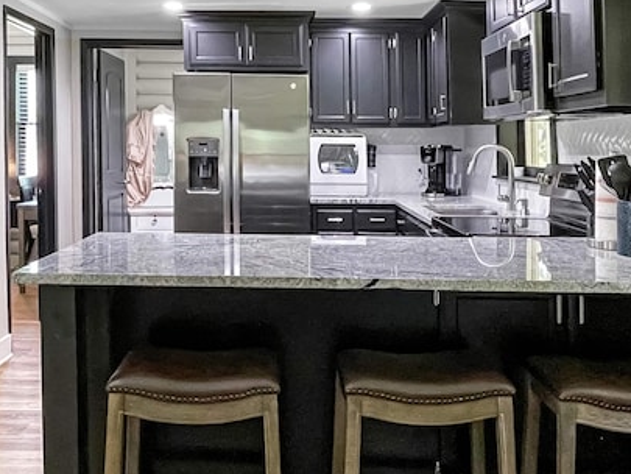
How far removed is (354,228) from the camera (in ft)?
19.4

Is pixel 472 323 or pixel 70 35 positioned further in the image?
pixel 70 35

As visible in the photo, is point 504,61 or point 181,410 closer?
point 181,410

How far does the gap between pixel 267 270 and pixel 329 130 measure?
13.7ft

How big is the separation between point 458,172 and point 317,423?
4.00m

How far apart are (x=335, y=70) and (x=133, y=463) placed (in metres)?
4.17

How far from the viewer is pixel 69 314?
224cm

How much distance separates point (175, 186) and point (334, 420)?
11.7 ft

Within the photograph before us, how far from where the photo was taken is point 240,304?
2601 millimetres

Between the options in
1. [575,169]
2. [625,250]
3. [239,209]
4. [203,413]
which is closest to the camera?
[203,413]

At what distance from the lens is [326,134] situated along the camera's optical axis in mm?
6141

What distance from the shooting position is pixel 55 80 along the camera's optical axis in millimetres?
5997

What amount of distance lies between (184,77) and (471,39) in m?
1.92

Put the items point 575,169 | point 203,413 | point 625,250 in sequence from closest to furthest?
point 203,413 < point 625,250 < point 575,169

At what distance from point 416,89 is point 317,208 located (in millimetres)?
1159

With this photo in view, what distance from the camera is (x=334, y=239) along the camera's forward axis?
3.11 m

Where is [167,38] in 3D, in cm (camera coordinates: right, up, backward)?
(-113, 151, -645)

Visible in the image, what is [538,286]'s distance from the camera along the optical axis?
82.4 inches

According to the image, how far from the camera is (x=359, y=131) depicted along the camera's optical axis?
21.0 feet

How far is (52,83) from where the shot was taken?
5.95 m

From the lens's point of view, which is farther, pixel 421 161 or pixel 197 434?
pixel 421 161

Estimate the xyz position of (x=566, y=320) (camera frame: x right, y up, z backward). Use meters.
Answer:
(0.76, -0.25, -2.61)

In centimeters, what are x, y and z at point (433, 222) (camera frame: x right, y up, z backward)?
(63, 8, -453)
